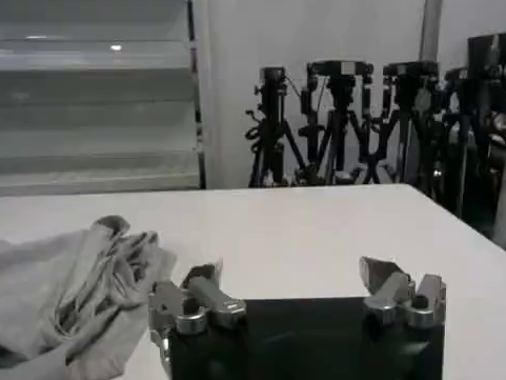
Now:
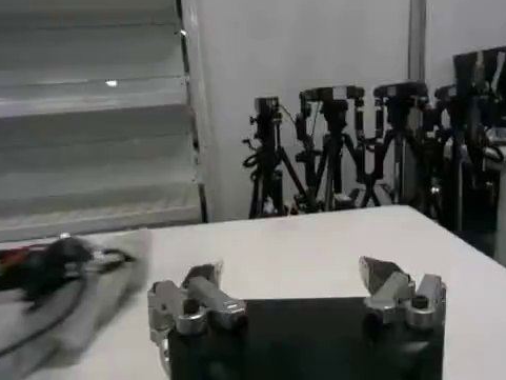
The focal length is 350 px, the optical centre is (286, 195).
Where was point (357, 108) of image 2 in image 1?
[364, 86]
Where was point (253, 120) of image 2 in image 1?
[257, 90]
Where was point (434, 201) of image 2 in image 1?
[436, 185]
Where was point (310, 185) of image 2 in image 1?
[312, 161]
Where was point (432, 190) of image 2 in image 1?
[435, 173]
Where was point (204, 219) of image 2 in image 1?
[203, 187]
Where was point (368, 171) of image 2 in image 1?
[372, 150]
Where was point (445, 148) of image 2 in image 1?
[451, 133]
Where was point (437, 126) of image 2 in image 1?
[444, 110]
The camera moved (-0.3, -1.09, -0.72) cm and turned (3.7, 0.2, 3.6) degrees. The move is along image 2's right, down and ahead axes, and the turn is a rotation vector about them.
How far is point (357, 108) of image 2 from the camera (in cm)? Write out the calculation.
Same point in image 1: (364, 86)
Lens distortion: small
With the camera's turn undone = (364, 86) rotated by (-3.7, -0.2, -3.6) degrees = (355, 106)
Shift in x = 355 - 357 = -2 px, too small to triangulate
Depth ~ 143.6 cm
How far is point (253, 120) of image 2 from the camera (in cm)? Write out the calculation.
Same point in image 1: (257, 90)
Lens distortion: small
With the camera's turn undone = (257, 90) rotated by (-3.7, -0.2, -3.6) degrees = (251, 116)
Shift in y = 116 - 120 = -4 px, too small to triangulate
Depth ~ 128.9 cm
